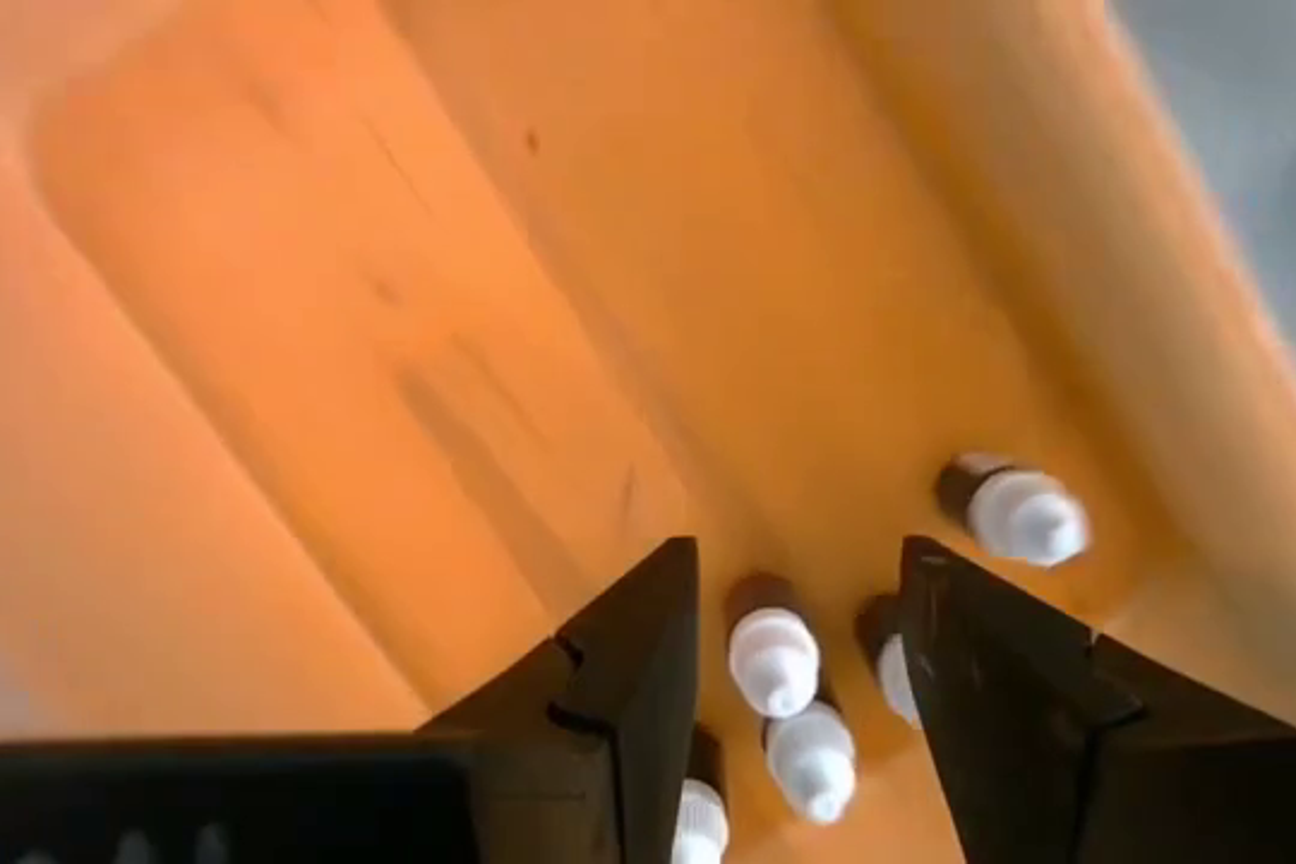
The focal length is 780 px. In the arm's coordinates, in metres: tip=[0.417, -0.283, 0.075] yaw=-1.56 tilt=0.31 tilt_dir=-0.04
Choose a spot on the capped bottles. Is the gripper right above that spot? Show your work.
Capped bottles: pixel (774, 656)
Going straight down, the gripper lands at: (772, 495)
Error right in the picture ~ -0.002 m
Error up in the picture ~ -0.026 m
Picture right, in the arm's axes = (cos(yaw), sin(yaw)) = (cos(-1.56), sin(-1.56)) = (0.011, -1.000)
Picture up, in the arm's axes = (-sin(yaw), cos(yaw)) = (1.000, 0.011)
Move = error right * picture right + error up * picture up = -0.002 * (0.011, -1.000) + (-0.026) * (1.000, 0.011) = (-0.026, 0.002) m
Goal = tip + move = (0.417, -0.283) + (-0.026, 0.002) = (0.391, -0.281) m
Distance to move = sqrt((-0.026)**2 + 0.002**2) = 0.026 m
Lined up (within 0.02 m)? 0.026 >= 0.02, so no
